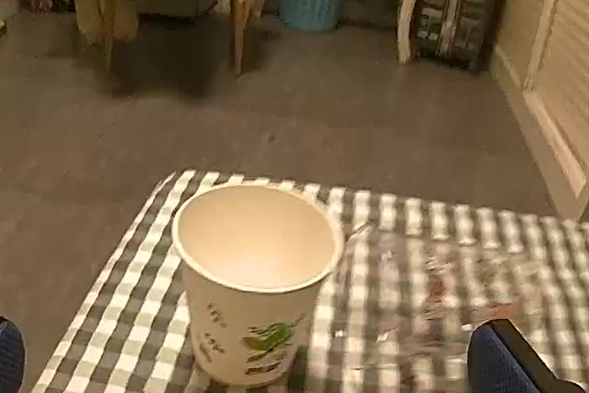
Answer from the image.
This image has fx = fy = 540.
The white cup has a width of 6.2 cm.
At full length, the white cup measures close to 9.2 cm.
The white cup lies at roughly 24.7 cm from the camera.
